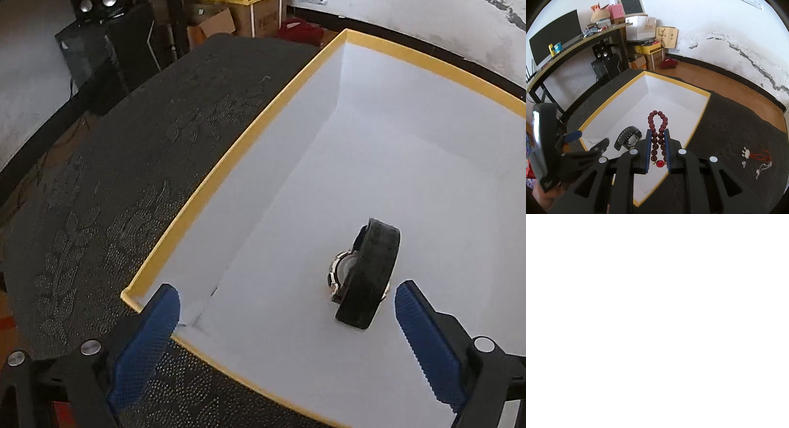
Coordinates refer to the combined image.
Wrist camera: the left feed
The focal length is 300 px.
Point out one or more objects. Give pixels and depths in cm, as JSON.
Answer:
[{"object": "yellow-rimmed box", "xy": [235, 162], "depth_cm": 17.6}, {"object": "black wristwatch", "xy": [366, 278], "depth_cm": 16.9}]

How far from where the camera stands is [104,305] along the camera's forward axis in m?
0.228

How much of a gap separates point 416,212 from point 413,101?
0.125 meters

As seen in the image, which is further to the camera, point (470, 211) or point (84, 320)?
point (470, 211)

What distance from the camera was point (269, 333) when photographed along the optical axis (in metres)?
0.211

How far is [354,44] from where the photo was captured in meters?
0.260

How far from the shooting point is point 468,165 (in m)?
0.284

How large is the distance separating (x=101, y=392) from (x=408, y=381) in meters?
0.215

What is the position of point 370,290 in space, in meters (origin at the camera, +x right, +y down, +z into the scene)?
(0.064, 0.047, 0.167)

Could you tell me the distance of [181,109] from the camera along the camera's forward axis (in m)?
0.358

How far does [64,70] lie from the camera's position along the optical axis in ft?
2.943

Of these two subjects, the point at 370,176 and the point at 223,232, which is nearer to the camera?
the point at 223,232

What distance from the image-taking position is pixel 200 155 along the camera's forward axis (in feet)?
1.024

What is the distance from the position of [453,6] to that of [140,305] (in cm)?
161.7

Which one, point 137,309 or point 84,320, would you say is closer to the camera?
point 137,309

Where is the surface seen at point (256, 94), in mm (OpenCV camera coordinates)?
(-10, -156, 366)

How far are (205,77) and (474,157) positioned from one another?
1.241ft

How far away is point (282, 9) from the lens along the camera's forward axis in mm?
1199
